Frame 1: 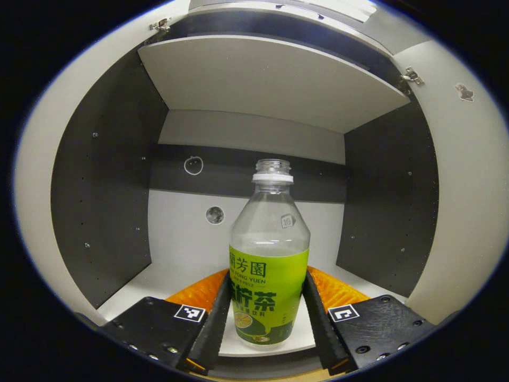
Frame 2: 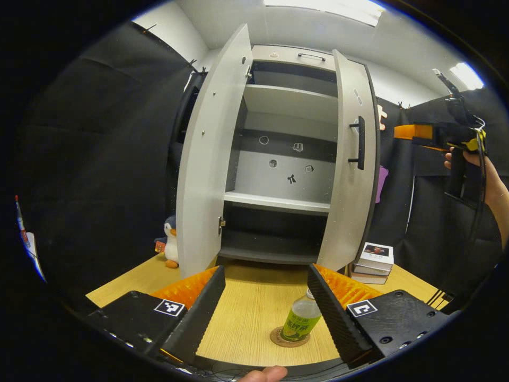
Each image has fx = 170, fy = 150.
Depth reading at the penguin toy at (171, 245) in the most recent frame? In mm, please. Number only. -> 527
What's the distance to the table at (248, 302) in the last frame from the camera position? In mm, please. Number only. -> 378
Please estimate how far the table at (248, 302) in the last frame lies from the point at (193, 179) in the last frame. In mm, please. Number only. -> 398
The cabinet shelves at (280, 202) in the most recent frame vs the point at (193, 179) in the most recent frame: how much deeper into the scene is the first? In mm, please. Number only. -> 247
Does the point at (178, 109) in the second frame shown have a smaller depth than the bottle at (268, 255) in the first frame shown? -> no
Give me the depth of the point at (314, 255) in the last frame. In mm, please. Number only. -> 512
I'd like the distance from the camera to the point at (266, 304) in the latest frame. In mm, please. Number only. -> 378
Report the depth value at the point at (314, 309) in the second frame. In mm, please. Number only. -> 194
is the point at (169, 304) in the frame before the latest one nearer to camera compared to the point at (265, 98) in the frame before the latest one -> yes
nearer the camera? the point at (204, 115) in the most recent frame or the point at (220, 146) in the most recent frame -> point at (204, 115) in the most recent frame
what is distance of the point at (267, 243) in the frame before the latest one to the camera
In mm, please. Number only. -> 97
